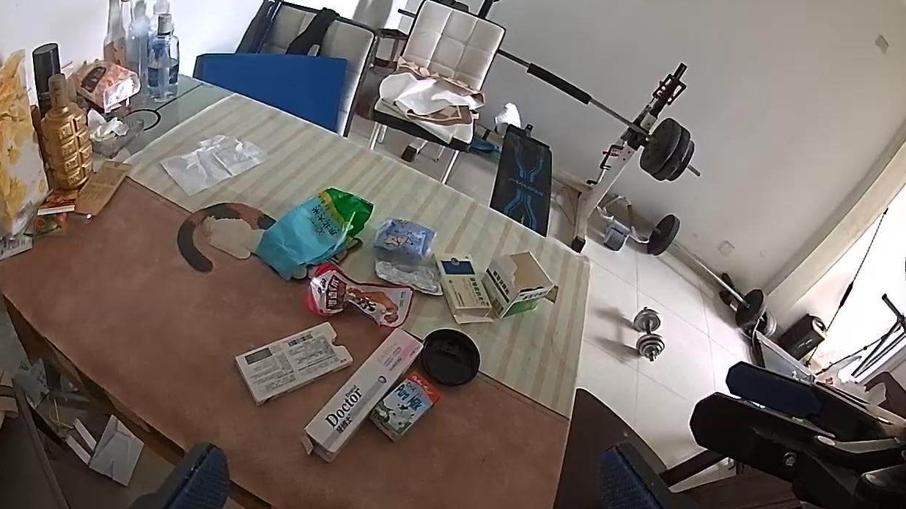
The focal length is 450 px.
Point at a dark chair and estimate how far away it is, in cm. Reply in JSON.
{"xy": [583, 483], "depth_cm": 93.4}
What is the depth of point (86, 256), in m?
0.565
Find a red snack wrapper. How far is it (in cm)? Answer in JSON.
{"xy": [355, 298], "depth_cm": 66.9}
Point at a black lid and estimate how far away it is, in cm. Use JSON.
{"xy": [451, 358], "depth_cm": 66.2}
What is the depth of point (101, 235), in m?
0.595
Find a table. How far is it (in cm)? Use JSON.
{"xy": [467, 499], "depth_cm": 54.8}
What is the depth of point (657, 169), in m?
1.959
